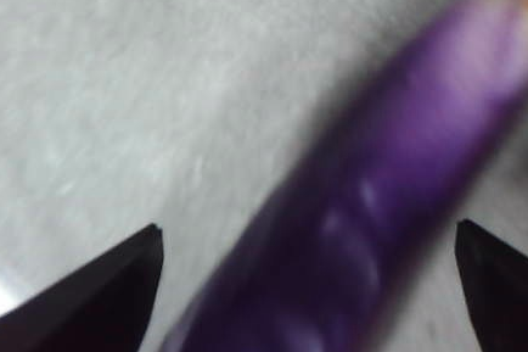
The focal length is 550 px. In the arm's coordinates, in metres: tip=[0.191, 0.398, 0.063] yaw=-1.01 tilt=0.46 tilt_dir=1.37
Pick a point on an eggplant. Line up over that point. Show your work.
Eggplant: at (397, 183)
Where the gripper would land: (320, 233)
Offset right in the image: about 0.016 m
Offset up in the image: about 0.011 m
Image right, in the arm's axes = (cos(yaw), sin(yaw)) = (cos(-1.01), sin(-1.01)) = (0.532, -0.847)
Image up, in the arm's axes = (-sin(yaw), cos(yaw)) = (0.847, 0.532)
Move = offset right * image right + offset up * image up = 0.016 * (0.532, -0.847) + 0.011 * (0.847, 0.532) = (0.018, -0.008) m
Goal = tip + move = (0.191, 0.398) + (0.018, -0.008) = (0.209, 0.390) m
Length of the move = sqrt(0.018^2 + (-0.008)^2) = 0.01970 m
Lined up already (within 0.02 m)? 0.01970 < 0.02, so yes
